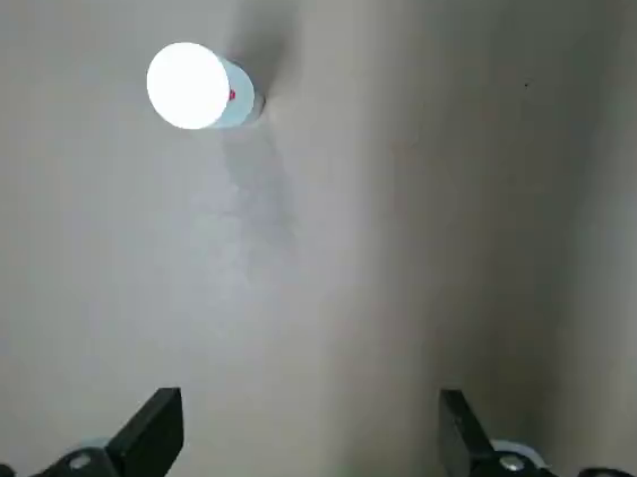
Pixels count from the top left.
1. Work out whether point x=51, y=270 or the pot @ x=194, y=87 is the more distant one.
point x=51, y=270
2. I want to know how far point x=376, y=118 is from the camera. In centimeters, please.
49.5
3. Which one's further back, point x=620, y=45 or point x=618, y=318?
point x=618, y=318
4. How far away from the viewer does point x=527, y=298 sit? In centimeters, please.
54.6
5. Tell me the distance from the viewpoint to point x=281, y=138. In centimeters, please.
50.3
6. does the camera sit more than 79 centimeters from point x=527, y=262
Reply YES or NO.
NO
